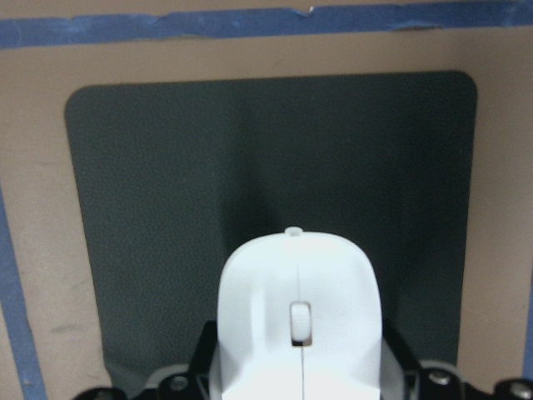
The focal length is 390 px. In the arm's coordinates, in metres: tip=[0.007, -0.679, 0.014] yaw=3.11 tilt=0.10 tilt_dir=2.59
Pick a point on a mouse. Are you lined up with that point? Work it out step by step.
Mouse: pixel (298, 307)
Where the gripper would land: (296, 339)
Offset right in the image ≈ -0.004 m
Offset up in the image ≈ 0.027 m
Image right, in the arm's axes = (cos(yaw), sin(yaw)) = (cos(3.11), sin(3.11)) = (-1.000, 0.032)
Image up, in the arm's axes = (-sin(yaw), cos(yaw)) = (-0.032, -1.000)
Move = offset right · image right + offset up · image up = -0.004 · (-1.000, 0.032) + 0.027 · (-0.032, -1.000) = (0.003, -0.027) m
Goal = tip + move = (0.007, -0.679) + (0.003, -0.027) = (0.010, -0.706) m
Distance to move = √(0.003² + (-0.027)²) = 0.027 m
Lined up (within 0.02 m)? 0.027 ≥ 0.02, so no
